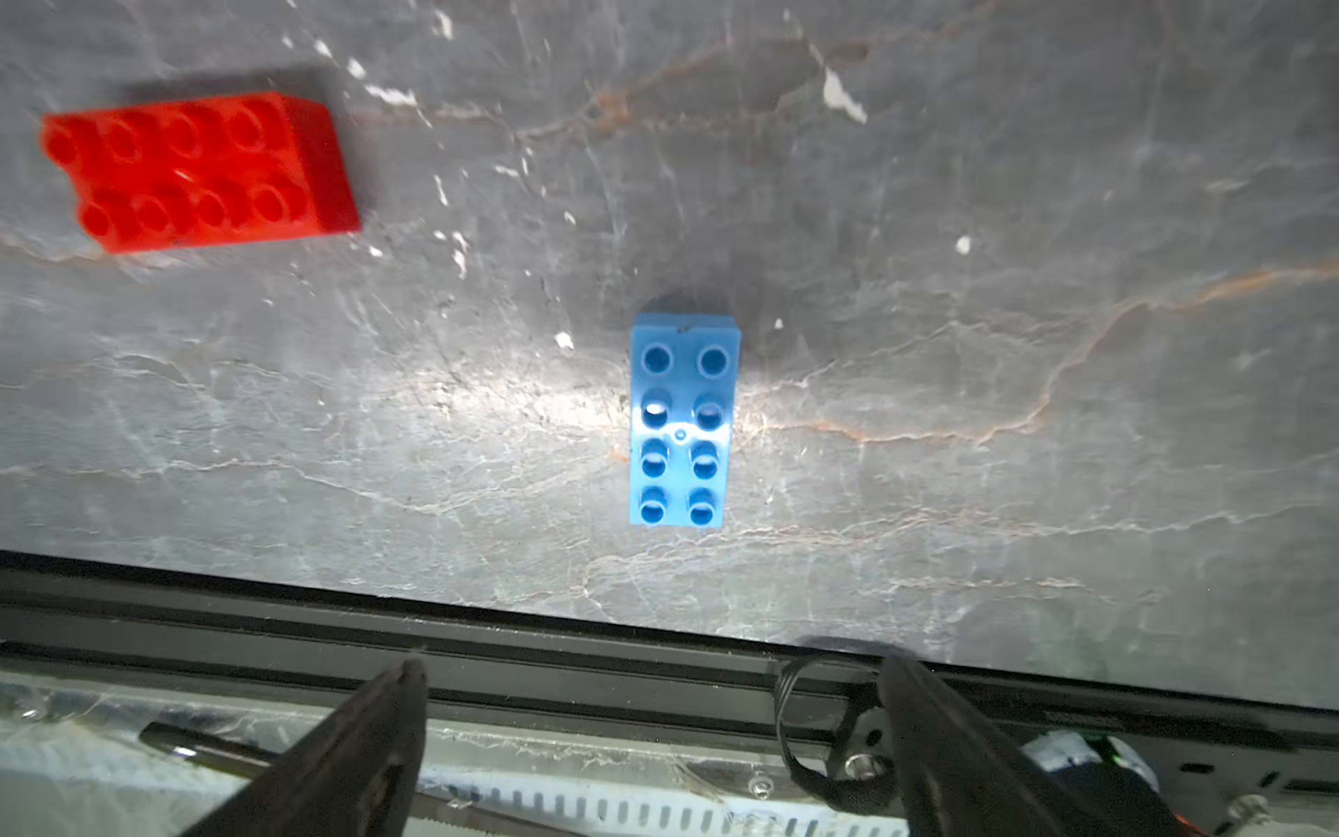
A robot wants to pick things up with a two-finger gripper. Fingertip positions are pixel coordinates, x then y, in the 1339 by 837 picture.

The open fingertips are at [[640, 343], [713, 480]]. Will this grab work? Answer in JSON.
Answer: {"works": false, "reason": "too_narrow"}

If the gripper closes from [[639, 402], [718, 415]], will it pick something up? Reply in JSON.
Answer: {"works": false, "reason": "too_narrow"}

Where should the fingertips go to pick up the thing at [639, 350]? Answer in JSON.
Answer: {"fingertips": [[600, 412], [757, 418]]}

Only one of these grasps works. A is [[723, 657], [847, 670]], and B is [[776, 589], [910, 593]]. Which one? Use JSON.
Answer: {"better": "A", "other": "misses"}

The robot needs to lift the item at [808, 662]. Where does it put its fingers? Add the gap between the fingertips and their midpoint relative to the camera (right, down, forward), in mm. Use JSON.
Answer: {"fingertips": [[748, 656], [819, 675]], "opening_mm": 32, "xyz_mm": [55, 98, 199]}

